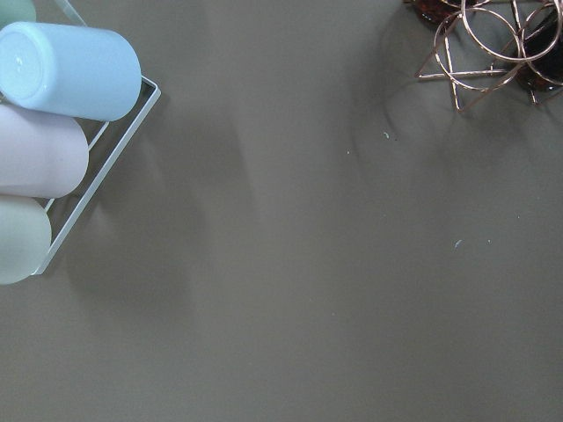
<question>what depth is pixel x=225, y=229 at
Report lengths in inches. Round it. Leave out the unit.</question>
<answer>17</answer>
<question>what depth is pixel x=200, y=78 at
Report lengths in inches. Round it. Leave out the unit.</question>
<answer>17</answer>
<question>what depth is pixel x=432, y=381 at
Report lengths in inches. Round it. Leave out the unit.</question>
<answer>16</answer>
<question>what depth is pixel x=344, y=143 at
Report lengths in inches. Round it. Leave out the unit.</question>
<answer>17</answer>
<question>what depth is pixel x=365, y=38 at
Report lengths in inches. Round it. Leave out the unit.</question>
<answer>18</answer>
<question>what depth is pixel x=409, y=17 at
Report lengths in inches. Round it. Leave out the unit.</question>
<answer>18</answer>
